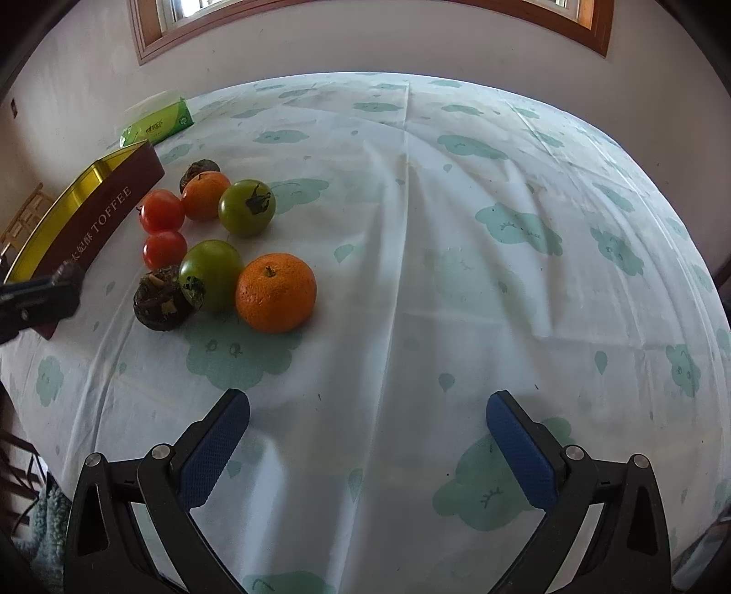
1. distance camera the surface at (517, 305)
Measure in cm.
13.6cm
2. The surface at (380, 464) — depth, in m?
0.100m
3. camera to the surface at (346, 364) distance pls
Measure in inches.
4.8in
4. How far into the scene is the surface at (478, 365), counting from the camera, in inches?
4.7in
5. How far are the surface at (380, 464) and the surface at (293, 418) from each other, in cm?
4.1cm
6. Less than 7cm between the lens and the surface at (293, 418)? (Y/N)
N
